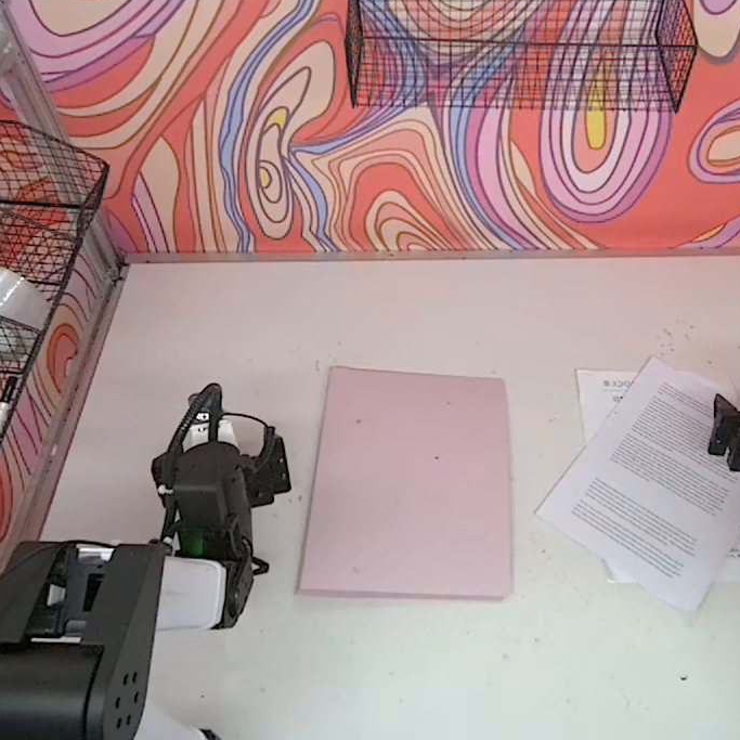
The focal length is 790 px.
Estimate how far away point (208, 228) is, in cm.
123.3
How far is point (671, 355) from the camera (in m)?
1.121
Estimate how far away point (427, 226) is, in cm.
124.2
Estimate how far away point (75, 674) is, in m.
0.452
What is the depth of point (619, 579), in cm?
90.3
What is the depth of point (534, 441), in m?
1.018
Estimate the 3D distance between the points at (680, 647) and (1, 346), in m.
0.758
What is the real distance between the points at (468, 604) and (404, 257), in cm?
58.5
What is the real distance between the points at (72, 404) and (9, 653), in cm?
70.9
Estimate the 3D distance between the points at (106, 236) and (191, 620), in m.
0.766
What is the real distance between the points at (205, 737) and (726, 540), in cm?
59.9
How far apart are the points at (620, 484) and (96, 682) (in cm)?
66.8
